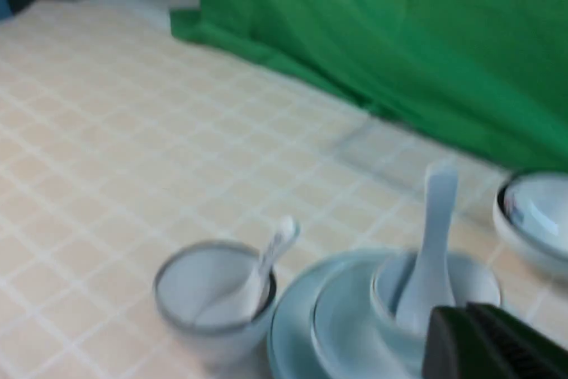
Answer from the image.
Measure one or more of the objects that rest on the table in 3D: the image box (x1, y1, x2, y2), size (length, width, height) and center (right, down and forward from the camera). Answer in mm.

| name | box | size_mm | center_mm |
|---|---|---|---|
| white bowl | [153, 241, 277, 367] | [76, 70, 77] | [-43, 90, 343] |

